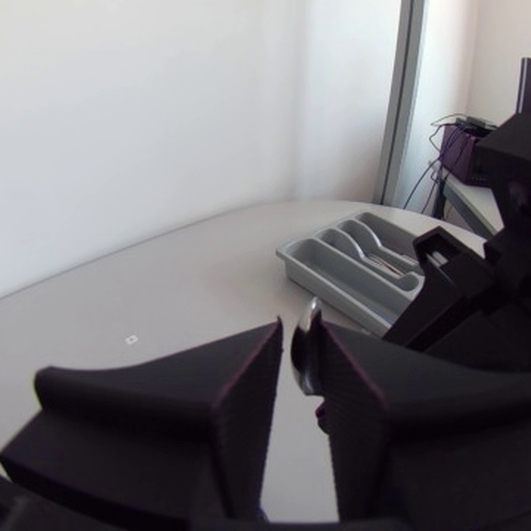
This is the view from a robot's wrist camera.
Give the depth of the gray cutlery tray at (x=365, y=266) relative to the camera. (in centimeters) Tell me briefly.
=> It's 65.6 cm away.
